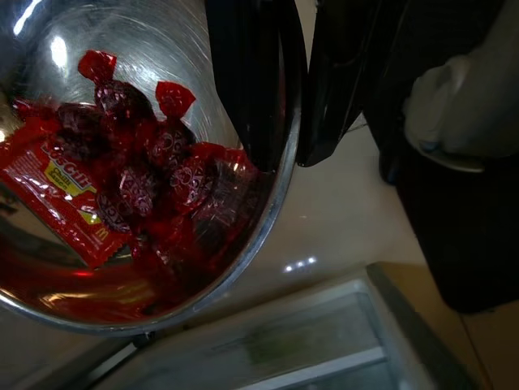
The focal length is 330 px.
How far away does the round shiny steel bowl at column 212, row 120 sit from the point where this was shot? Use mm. 138 millimeters
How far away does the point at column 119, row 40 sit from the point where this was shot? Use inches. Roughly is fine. 6 inches
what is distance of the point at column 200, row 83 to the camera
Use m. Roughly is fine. 0.14 meters
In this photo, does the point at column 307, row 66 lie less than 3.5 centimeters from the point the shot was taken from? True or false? False
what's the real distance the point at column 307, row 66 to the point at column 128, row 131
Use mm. 95 millimeters
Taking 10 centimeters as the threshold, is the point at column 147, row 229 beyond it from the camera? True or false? True
